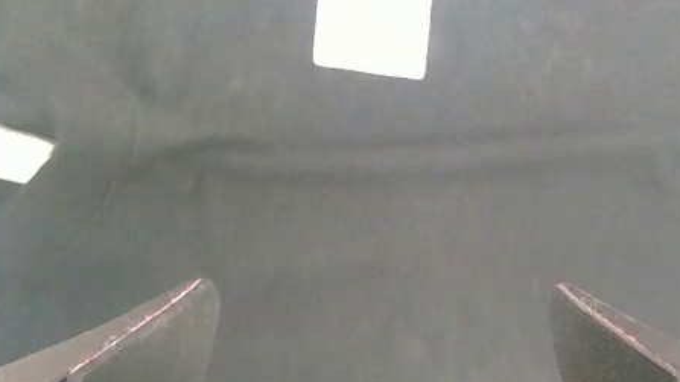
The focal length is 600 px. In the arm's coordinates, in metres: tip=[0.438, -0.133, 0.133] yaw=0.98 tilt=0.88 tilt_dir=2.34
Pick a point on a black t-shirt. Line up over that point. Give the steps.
Black t-shirt: at (641, 122)
Spot straight below the gripper: (315, 257)
Gap right in the image: about 0.160 m
Gap up in the image: about 0.065 m
Image right, in the arm's axes = (cos(yaw), sin(yaw)) = (cos(0.98), sin(0.98)) = (0.557, 0.830)
Image up, in the arm's axes = (-sin(yaw), cos(yaw)) = (-0.830, 0.557)
Move = gap right * image right + gap up * image up = 0.160 * (0.557, 0.830) + 0.065 * (-0.830, 0.557) = (0.035, 0.169) m
Goal = tip + move = (0.438, -0.133) + (0.035, 0.169) = (0.473, 0.036) m
Distance to move = sqrt(0.035^2 + 0.169^2) = 0.173 m
Lined up before the move (within 0.02 m)? 0.173 >= 0.02, so no
